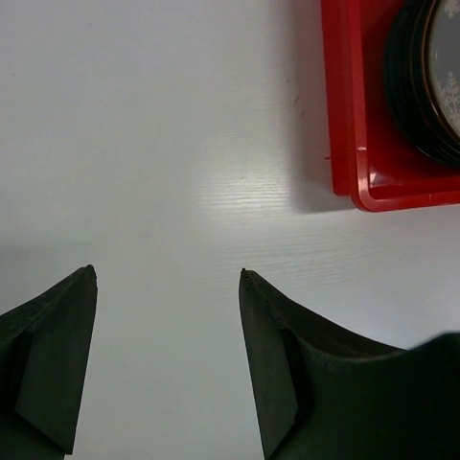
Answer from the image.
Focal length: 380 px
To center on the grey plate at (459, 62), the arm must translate right.
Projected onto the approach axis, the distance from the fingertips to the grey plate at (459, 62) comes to 26.9 cm.
